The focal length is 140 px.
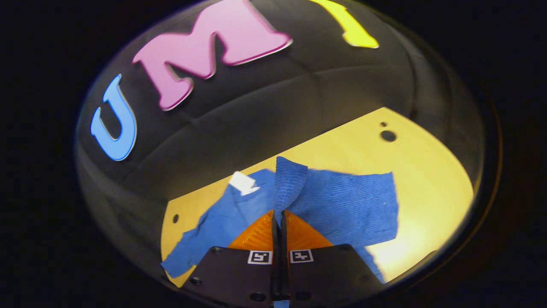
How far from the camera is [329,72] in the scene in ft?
0.94

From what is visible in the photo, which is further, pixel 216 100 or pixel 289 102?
pixel 289 102

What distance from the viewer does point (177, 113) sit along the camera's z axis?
286 mm

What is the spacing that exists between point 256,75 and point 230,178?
0.40 meters

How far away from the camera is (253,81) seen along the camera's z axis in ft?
0.92

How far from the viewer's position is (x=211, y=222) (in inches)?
13.94

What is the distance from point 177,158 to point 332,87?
566 mm

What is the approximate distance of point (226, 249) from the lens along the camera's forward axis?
65 mm

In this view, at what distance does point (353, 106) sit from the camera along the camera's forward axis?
38.4 centimetres

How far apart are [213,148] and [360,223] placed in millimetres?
449

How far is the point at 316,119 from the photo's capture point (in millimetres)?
403

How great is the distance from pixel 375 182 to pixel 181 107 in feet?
1.69

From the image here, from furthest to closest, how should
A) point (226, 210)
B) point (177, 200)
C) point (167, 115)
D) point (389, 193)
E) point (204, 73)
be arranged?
point (177, 200)
point (226, 210)
point (167, 115)
point (204, 73)
point (389, 193)

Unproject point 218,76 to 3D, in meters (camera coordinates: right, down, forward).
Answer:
(-0.133, -0.217, 0.250)

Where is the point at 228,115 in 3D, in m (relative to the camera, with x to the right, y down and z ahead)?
(-0.123, -0.126, 0.336)

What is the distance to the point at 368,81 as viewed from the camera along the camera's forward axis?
314 millimetres

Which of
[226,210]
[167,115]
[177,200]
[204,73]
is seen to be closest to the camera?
[204,73]

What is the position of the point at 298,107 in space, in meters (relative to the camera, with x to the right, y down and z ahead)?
(0.069, -0.160, 0.361)

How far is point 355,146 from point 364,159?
0.210 feet

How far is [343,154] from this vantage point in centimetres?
34.5

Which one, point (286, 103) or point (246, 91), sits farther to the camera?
point (286, 103)

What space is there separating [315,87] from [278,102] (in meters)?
0.11

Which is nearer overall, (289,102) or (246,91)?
(246,91)
